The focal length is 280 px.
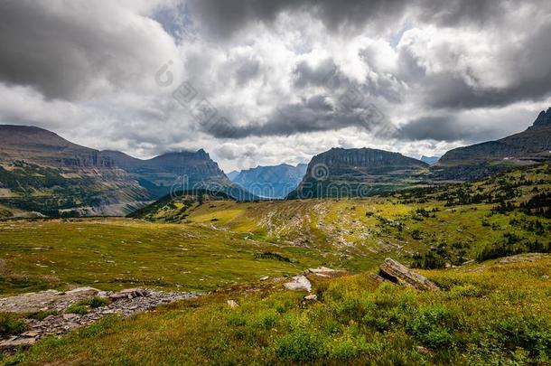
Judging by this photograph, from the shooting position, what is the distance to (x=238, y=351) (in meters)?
10.5

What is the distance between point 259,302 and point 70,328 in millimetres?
12723

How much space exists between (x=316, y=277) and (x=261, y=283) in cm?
713

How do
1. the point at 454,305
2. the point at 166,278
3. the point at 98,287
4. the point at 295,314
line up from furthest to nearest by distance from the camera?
1. the point at 166,278
2. the point at 98,287
3. the point at 295,314
4. the point at 454,305

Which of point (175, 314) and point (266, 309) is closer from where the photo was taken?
point (266, 309)

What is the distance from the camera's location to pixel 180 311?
20.8 meters

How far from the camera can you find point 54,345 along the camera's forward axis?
14328mm

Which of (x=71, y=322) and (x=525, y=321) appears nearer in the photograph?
(x=525, y=321)

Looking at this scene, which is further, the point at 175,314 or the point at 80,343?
the point at 175,314

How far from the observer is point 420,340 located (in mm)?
9758

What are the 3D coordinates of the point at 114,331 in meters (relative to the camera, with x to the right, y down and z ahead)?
(-9.19, 8.45, 15.81)

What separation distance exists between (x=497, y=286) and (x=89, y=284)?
1940 inches

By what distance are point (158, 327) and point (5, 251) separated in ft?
232

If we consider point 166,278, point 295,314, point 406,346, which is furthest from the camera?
point 166,278

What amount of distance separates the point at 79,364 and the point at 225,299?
1390 cm

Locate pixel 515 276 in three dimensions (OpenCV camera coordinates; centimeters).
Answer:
(1749, 685, 2022)

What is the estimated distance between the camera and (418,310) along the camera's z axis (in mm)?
11727

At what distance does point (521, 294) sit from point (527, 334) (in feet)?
25.3

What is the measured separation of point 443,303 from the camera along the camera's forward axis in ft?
42.2

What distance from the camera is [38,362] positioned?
11.8 meters

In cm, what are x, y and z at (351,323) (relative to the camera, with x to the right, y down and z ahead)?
(326, 598, 1184)

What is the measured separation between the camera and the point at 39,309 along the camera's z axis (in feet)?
77.5

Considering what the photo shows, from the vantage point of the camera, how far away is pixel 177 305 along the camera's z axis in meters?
23.5
